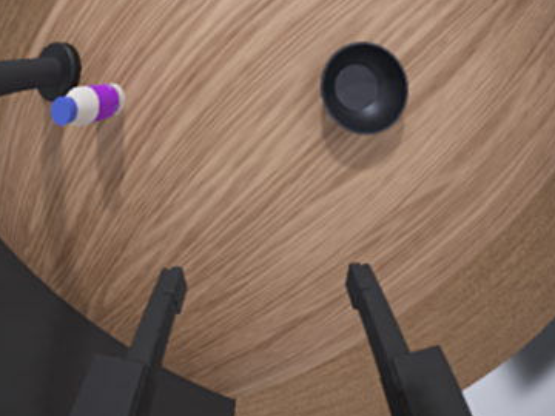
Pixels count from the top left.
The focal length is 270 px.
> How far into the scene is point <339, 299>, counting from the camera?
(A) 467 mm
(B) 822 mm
A
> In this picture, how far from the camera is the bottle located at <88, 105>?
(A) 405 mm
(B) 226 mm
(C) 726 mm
B
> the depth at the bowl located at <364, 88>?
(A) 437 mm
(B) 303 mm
B
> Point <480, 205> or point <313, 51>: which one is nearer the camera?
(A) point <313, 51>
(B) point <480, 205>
A
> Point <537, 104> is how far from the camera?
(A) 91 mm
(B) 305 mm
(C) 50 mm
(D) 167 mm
B
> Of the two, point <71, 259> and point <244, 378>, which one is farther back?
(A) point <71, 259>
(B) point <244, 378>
B
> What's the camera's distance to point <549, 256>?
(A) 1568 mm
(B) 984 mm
A
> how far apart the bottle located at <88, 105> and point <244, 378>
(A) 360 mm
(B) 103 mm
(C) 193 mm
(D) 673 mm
D
